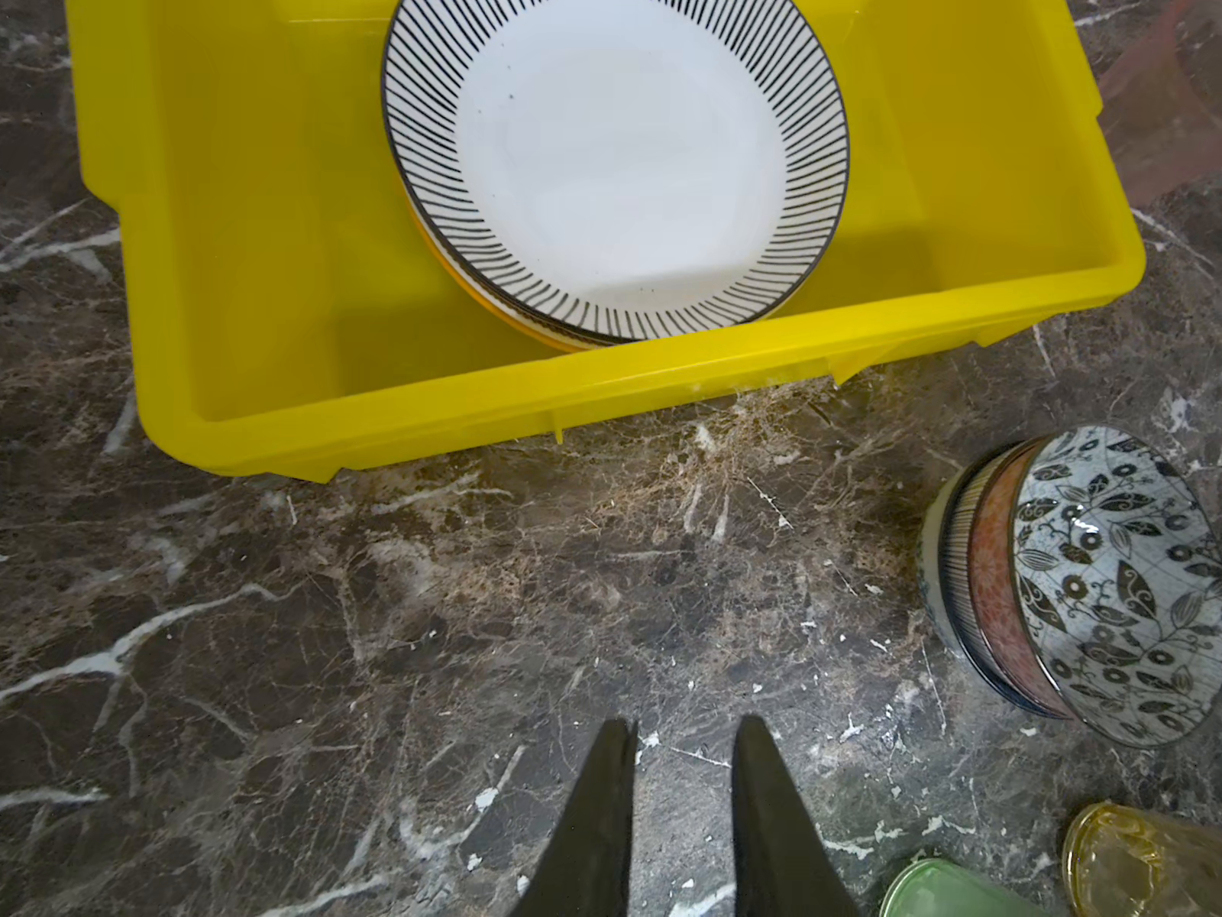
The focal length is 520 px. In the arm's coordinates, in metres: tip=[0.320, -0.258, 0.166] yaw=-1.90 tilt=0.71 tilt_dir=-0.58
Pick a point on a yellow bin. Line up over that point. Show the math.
Yellow bin: at (218, 333)
Going straight down, the gripper lands at: (609, 649)
Gap right in the picture ≈ -0.128 m
Gap up in the picture ≈ 0.098 m
Picture right, in the arm's axes = (cos(yaw), sin(yaw)) = (cos(-1.90), sin(-1.90)) = (-0.323, -0.946)
Picture up, in the arm's axes = (-sin(yaw), cos(yaw)) = (0.946, -0.323)
Move = gap right · picture right + gap up · picture up = -0.128 · (-0.323, -0.946) + 0.098 · (0.946, -0.323) = (0.134, 0.089) m
New position = tip + move = (0.320, -0.258) + (0.134, 0.089) = (0.454, -0.169) m
Length of the move = √(0.134² + 0.089²) = 0.161 m
Already lined up (within 0.02 m)? 0.161 ≥ 0.02, so no
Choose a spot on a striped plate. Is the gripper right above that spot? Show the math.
Striped plate: at (616, 170)
Going straight down, the gripper lands at: (609, 649)
Gap right in the picture ≈ -0.005 m
Gap up in the picture ≈ 0.213 m
Picture right, in the arm's axes = (cos(yaw), sin(yaw)) = (cos(-1.90), sin(-1.90)) = (-0.323, -0.946)
Picture up, in the arm's axes = (-sin(yaw), cos(yaw)) = (0.946, -0.323)
Move = gap right · picture right + gap up · picture up = -0.005 · (-0.323, -0.946) + 0.213 · (0.946, -0.323) = (0.203, -0.064) m
New position = tip + move = (0.320, -0.258) + (0.203, -0.064) = (0.523, -0.322) m
Length of the move = √(0.203² + (-0.064)²) = 0.213 m
Lined up (within 0.02 m)? 0.213 ≥ 0.02, so no
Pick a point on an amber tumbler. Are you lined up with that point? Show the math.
Amber tumbler: at (1144, 864)
Going straight down, the gripper lands at: (609, 649)
Gap right in the picture ≈ 0.248 m
Gap up in the picture ≈ -0.095 m
Picture right, in the arm's axes = (cos(yaw), sin(yaw)) = (cos(-1.90), sin(-1.90)) = (-0.323, -0.946)
Picture up, in the arm's axes = (-sin(yaw), cos(yaw)) = (0.946, -0.323)
Move = gap right · picture right + gap up · picture up = 0.248 · (-0.323, -0.946) + (-0.095) · (0.946, -0.323) = (-0.170, -0.204) m
New position = tip + move = (0.320, -0.258) + (-0.170, -0.204) = (0.150, -0.462) m
Length of the move = √((-0.170)² + (-0.204)²) = 0.266 m
Lined up (within 0.02 m)? 0.266 ≥ 0.02, so no
